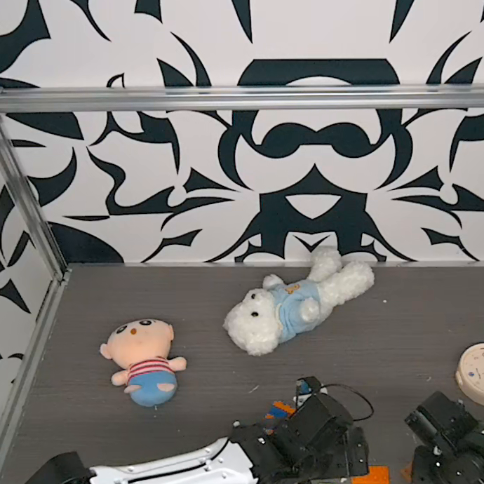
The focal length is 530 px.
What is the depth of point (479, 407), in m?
1.012
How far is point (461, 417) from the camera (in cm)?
67.5
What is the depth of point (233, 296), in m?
1.038
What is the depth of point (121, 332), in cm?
99.3
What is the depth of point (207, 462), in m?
0.544
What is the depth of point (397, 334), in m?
1.111
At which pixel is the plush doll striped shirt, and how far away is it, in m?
(144, 345), 0.990 m
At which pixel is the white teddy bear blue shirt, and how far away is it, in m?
(266, 316), 1.024 m
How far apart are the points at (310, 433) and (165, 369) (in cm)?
42.9
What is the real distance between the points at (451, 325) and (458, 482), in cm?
49.4
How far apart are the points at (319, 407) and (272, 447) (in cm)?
7.4
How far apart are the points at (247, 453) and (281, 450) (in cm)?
5.7
